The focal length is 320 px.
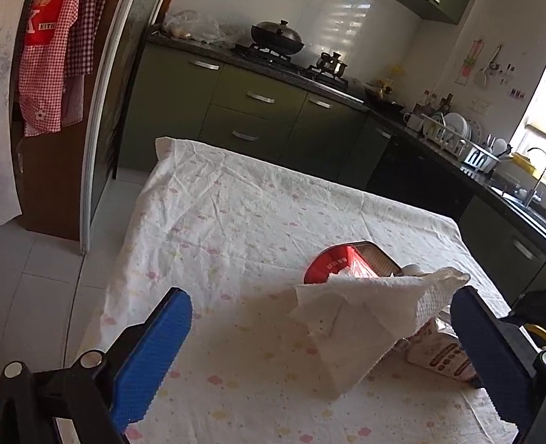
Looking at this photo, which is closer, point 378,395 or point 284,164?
point 378,395

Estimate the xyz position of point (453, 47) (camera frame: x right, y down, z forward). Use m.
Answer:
(1.165, -1.161, 1.630)

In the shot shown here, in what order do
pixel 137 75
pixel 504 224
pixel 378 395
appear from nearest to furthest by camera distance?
pixel 378 395 < pixel 504 224 < pixel 137 75

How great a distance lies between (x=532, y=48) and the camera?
3.768 ft

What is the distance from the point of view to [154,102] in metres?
1.392

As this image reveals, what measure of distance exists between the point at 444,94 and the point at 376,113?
1.958 feet

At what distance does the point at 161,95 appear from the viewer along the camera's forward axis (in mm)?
1380

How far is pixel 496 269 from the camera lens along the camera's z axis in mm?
897

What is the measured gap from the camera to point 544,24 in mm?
1045

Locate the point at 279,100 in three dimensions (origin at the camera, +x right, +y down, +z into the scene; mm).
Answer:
(21, -614, 1534)

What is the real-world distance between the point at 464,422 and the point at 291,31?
179.3 cm

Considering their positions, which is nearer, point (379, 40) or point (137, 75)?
point (137, 75)

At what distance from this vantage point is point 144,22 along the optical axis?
43.83 inches

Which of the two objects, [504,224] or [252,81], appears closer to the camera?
[504,224]

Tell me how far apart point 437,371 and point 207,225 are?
0.970 ft

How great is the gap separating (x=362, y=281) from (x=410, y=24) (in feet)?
7.929

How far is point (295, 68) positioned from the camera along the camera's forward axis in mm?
1635

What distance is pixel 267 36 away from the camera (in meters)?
1.490

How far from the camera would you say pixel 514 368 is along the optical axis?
0.192ft

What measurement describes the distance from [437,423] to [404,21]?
246.3 cm

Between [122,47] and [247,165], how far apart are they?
832mm

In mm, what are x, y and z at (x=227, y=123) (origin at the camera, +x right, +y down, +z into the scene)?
(-235, -489, 1542)

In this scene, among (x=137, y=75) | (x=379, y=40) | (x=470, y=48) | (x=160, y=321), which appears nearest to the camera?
(x=160, y=321)
